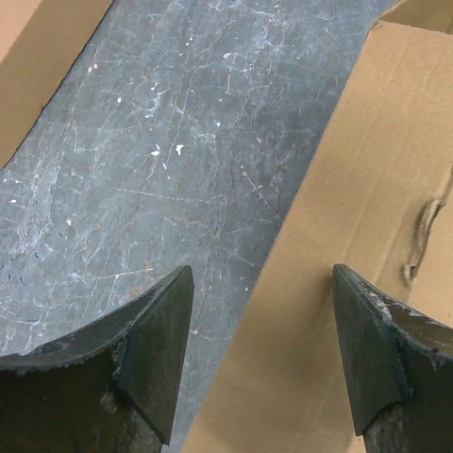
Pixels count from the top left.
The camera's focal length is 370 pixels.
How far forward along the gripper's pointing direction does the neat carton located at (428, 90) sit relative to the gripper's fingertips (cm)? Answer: 6.4
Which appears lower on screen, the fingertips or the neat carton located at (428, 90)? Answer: the fingertips
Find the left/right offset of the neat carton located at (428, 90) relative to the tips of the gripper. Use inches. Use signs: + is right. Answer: +2.9
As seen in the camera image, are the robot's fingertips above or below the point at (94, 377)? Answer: above
